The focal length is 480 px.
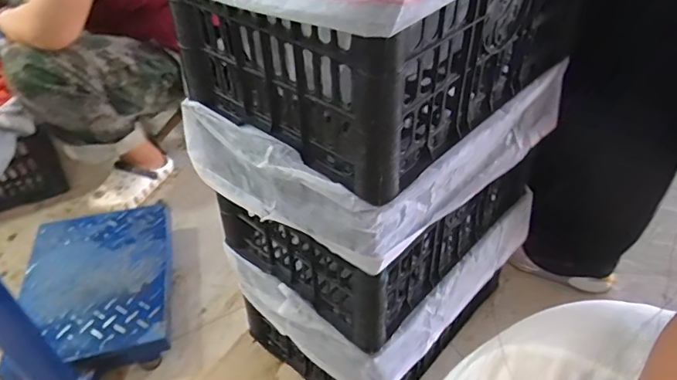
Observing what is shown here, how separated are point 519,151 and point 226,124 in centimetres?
43.0

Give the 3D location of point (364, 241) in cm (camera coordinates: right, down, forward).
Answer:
(2.9, 5.7, 53.7)

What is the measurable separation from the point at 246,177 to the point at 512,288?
0.72 metres

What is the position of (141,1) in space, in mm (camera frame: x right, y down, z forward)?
(-459, -439, 1122)

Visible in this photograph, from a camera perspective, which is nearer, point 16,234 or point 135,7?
point 135,7

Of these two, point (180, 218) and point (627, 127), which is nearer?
point (627, 127)

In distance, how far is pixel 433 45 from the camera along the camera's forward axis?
1.440ft

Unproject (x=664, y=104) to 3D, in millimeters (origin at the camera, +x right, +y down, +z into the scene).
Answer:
(566, -148, 836)

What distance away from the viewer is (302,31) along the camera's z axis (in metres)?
0.45

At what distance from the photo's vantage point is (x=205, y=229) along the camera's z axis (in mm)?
1191

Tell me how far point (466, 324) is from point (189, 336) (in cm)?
58.4

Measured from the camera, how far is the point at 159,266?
3.297ft

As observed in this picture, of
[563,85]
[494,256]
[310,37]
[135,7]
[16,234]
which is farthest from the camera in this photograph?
[16,234]

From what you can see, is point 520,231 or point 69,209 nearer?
point 520,231

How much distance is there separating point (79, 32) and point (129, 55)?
11.3 centimetres

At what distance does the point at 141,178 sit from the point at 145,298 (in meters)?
0.46

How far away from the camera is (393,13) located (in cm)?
35.9

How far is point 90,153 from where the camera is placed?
1.19 m

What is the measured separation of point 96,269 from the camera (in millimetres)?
1033

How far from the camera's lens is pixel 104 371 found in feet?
3.07

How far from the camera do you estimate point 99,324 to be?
926mm

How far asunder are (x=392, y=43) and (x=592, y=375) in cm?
26.4

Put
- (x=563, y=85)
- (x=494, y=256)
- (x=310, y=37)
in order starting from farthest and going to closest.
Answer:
(x=494, y=256) > (x=563, y=85) > (x=310, y=37)
